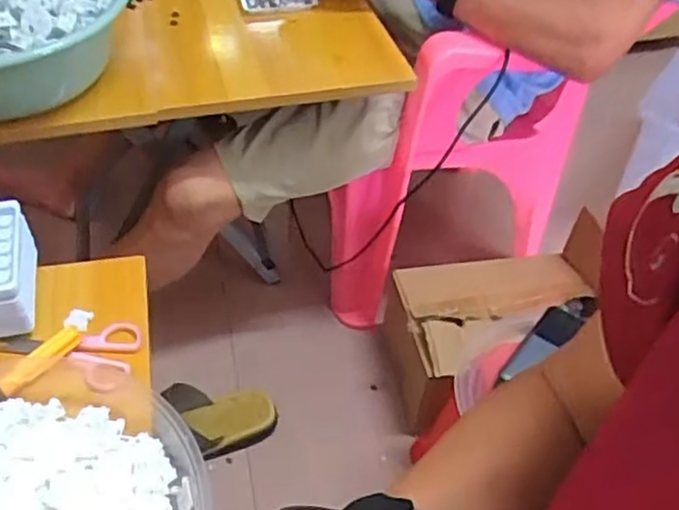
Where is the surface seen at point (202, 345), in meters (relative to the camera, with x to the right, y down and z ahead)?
(-0.225, 0.148, 1.098)

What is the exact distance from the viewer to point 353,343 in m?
1.162

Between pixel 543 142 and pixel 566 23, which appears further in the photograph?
pixel 543 142

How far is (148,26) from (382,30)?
30.0 centimetres

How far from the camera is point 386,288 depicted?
1.173 meters

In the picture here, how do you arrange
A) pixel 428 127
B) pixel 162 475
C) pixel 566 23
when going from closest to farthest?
pixel 162 475 → pixel 566 23 → pixel 428 127

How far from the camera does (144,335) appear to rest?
0.516 meters

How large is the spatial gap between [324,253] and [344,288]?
88 millimetres

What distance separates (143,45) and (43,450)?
2.003 ft

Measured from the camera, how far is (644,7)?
80.9 centimetres

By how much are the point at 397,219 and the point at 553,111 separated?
0.278 metres

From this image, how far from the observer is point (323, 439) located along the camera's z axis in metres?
1.007

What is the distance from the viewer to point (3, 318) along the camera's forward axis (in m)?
0.482

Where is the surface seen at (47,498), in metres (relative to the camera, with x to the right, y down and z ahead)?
(-0.182, 0.153, 0.399)

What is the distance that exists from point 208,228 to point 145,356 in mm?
401

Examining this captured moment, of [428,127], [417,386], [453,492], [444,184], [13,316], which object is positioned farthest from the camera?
[444,184]

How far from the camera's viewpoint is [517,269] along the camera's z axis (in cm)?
106.5

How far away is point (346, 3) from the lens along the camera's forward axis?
2.985 feet

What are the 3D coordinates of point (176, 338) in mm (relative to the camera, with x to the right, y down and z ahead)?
(-279, 142, 1135)

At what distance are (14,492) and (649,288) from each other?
36.6 centimetres

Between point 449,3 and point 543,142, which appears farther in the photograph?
point 543,142

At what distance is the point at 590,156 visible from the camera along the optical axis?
1398mm

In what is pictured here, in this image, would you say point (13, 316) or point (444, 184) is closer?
point (13, 316)
